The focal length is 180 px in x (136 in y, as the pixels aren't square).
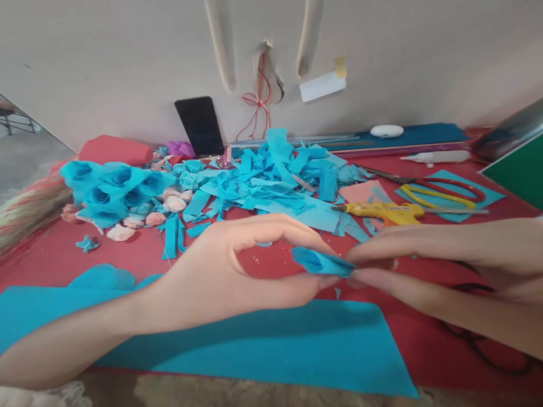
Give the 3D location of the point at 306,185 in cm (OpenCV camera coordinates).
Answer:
(6.1, -4.5, 35.3)

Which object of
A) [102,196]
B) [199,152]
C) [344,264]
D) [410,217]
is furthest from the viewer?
[199,152]

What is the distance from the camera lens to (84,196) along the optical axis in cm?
22.2

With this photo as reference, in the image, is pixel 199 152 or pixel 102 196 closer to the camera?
pixel 102 196

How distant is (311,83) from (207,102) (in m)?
0.199

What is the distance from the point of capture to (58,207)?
0.282 m

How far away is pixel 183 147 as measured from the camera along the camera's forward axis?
15.59 inches

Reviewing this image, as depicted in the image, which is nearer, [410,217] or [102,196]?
[102,196]

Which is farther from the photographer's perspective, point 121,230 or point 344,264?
point 121,230

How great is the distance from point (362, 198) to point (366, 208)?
0.049 m

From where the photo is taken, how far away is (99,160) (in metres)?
0.291

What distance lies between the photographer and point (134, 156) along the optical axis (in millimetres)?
317

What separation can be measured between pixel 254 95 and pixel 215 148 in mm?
162

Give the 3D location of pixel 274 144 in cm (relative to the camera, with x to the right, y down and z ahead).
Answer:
(0.3, -14.9, 34.4)

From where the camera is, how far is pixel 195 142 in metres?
0.395

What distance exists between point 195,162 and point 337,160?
0.289m

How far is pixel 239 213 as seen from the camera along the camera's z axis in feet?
1.056

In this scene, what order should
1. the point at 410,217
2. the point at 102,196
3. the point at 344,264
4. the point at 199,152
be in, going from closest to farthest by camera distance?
the point at 344,264 < the point at 102,196 < the point at 410,217 < the point at 199,152

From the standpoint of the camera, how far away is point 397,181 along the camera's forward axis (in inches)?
15.15

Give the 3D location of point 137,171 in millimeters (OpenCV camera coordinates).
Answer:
(-212, -68, 249)

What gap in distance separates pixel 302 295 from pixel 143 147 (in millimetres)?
430

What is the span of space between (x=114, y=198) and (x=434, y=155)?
0.599 meters

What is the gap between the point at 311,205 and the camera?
12.87 inches
